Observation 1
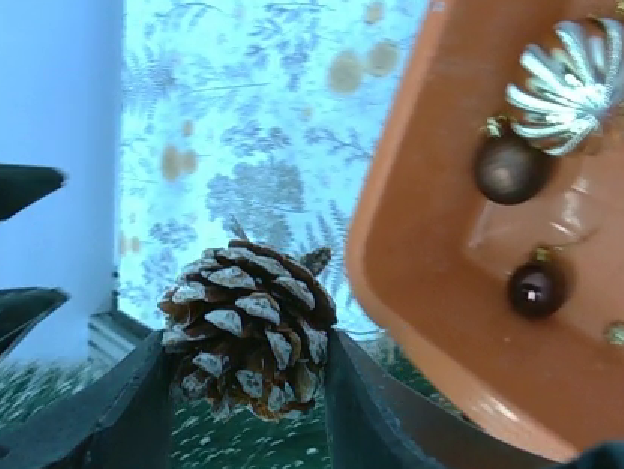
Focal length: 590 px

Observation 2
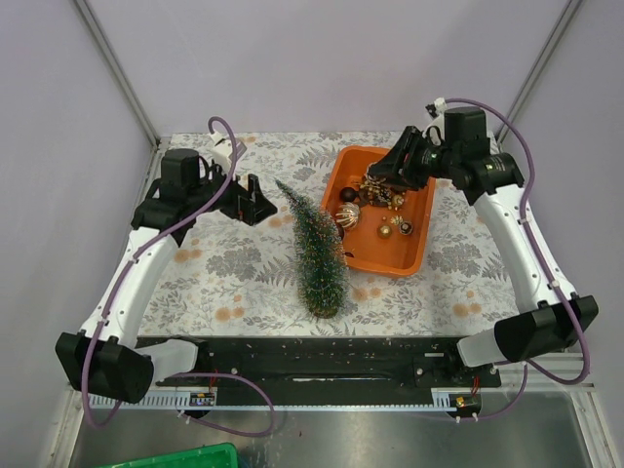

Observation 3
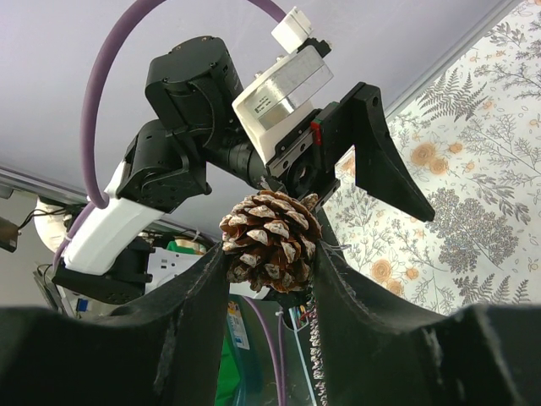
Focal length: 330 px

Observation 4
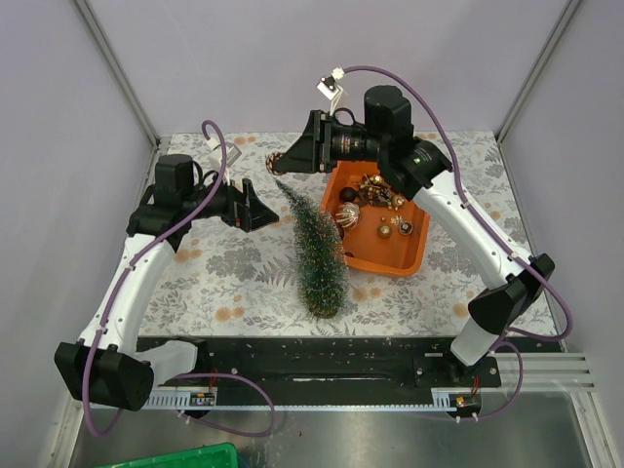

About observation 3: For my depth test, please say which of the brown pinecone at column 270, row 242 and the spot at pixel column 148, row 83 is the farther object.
the spot at pixel column 148, row 83

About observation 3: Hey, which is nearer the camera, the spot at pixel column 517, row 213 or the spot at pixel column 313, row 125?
the spot at pixel column 313, row 125

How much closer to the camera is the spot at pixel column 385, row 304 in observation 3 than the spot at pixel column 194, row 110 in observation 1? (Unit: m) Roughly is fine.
0.60 metres

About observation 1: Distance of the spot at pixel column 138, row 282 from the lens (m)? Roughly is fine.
approx. 0.79 metres

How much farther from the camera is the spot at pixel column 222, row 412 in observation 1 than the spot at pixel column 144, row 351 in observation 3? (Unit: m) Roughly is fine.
0.09 metres

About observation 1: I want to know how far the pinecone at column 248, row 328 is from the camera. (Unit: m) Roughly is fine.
approx. 0.13 metres

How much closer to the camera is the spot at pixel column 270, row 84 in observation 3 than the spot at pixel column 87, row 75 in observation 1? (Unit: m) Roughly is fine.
0.64 metres

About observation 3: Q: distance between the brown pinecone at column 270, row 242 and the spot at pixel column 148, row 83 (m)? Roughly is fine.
approx. 0.18 metres

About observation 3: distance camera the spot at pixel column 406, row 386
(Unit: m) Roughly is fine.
approx. 0.04 metres

